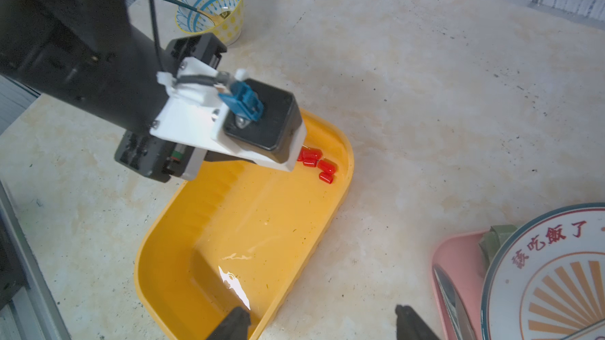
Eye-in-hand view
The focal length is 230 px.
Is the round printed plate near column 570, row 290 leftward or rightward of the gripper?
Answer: right
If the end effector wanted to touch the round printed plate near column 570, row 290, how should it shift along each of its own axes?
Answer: Right: 21.3 cm, down: 8.1 cm, forward: 7.7 cm
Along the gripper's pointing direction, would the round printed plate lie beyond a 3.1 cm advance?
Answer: Yes
